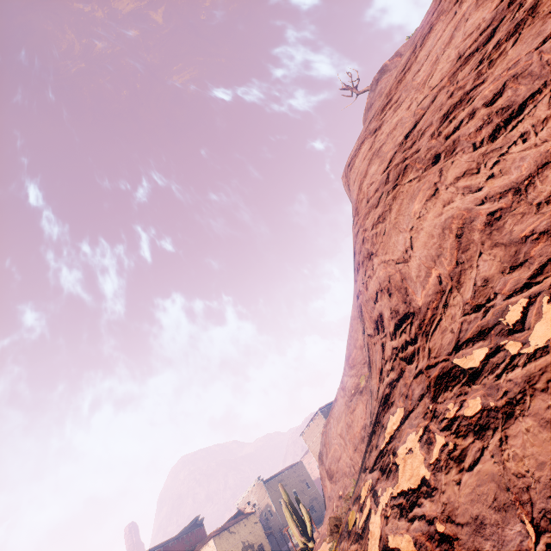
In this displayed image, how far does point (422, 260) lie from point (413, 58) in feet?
23.7

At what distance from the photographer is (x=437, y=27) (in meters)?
6.98

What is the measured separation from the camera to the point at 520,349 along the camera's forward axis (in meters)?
1.95

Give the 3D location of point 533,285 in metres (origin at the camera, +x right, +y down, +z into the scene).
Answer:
(2.09, 0.08, 2.23)

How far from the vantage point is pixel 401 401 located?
142 inches

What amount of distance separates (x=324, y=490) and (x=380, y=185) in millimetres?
21709

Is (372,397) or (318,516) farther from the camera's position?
(318,516)

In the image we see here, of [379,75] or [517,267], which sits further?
[379,75]

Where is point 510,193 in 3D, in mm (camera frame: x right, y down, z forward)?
(2522, -881, 2951)

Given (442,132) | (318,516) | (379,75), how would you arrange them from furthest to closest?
(318,516)
(379,75)
(442,132)

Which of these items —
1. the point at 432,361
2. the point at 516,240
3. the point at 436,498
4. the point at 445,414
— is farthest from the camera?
the point at 432,361

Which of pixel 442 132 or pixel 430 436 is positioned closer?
pixel 430 436

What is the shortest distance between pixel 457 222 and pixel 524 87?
5.17ft

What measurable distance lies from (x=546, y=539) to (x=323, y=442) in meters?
23.4

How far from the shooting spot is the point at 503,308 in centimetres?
242

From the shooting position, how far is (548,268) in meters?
2.16

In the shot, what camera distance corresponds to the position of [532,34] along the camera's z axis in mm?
3365

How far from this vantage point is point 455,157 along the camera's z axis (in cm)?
389

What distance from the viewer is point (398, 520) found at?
232 centimetres

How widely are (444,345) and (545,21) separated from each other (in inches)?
157

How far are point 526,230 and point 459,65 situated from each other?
13.8ft

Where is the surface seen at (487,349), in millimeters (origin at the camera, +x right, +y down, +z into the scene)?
(1787, 620, 2320)

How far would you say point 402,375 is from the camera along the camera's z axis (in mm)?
3973
